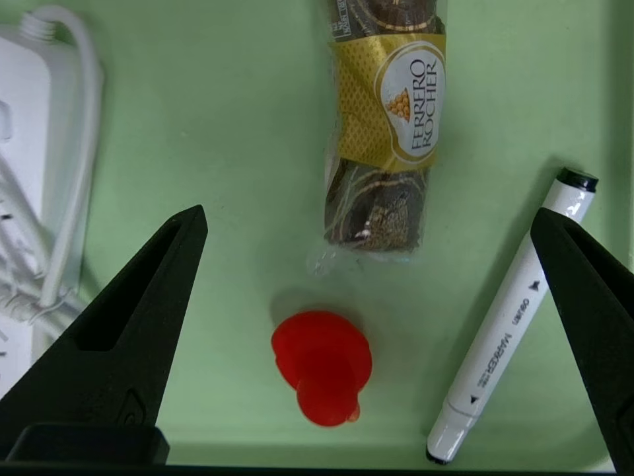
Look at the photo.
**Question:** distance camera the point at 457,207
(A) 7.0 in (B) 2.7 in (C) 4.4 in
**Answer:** A

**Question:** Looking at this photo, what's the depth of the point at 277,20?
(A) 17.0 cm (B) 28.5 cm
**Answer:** A

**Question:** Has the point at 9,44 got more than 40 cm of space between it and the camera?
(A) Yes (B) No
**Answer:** B

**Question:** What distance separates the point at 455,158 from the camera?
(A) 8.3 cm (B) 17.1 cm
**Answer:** B

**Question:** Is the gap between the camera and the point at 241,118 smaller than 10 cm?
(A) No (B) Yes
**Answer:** A

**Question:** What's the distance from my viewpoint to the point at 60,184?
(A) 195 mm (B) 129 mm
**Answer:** A

